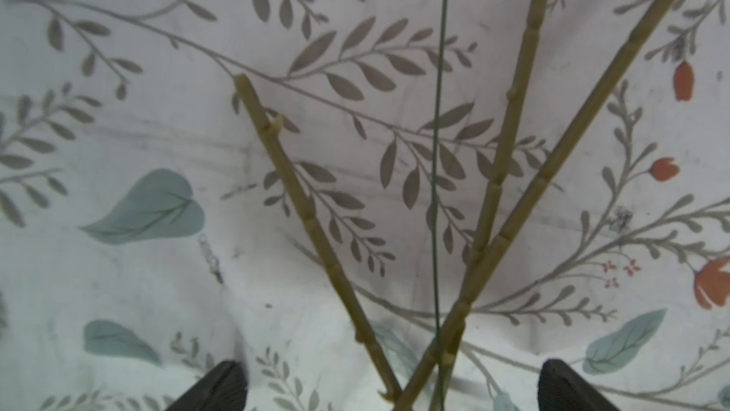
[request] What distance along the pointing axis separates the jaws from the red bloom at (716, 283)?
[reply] 1.4 centimeters
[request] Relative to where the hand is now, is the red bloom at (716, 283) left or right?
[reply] Right
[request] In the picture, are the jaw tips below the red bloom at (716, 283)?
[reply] Yes
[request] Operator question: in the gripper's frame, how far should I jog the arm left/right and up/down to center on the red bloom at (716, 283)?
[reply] Right 9.8 centimeters / up 2.1 centimeters
